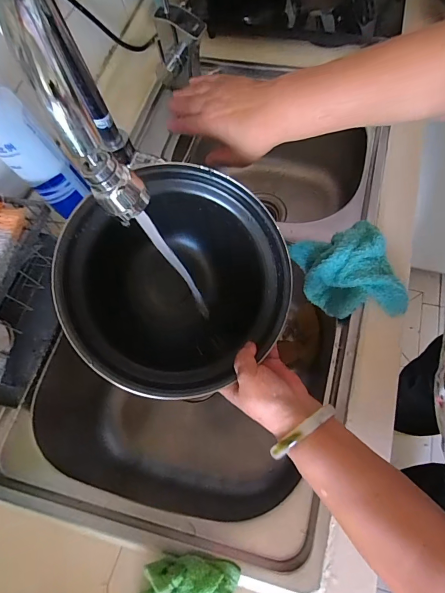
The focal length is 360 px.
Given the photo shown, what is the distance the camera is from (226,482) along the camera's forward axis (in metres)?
0.569

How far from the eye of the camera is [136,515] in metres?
0.404

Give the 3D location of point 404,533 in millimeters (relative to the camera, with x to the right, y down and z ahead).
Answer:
(143, 184, 257)

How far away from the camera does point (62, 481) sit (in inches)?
17.46

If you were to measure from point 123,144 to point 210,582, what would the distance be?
0.513 metres

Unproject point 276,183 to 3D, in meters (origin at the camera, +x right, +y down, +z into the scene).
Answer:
(0.126, -0.244, 0.785)

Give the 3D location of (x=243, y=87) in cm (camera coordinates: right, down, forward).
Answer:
(2.6, -22.5, 39.6)

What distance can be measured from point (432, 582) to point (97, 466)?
468mm

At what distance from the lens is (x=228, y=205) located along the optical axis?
0.401 metres

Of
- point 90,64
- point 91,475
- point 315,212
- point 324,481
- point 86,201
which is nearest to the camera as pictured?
point 324,481

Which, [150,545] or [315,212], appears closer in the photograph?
[150,545]

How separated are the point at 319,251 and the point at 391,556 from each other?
1.165 feet

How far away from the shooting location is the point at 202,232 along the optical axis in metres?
0.496

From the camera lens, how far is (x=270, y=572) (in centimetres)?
35.2

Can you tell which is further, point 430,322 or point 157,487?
point 430,322

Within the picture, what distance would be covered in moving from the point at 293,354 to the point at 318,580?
337 millimetres

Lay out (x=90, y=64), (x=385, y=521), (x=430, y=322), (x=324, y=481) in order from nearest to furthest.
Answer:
1. (x=385, y=521)
2. (x=324, y=481)
3. (x=90, y=64)
4. (x=430, y=322)

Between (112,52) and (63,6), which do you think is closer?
(63,6)

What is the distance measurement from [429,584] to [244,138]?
0.436 m

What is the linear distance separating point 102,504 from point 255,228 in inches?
14.27

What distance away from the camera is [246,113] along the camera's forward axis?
387mm

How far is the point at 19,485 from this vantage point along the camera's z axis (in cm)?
43.0

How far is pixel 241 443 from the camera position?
62.6 cm
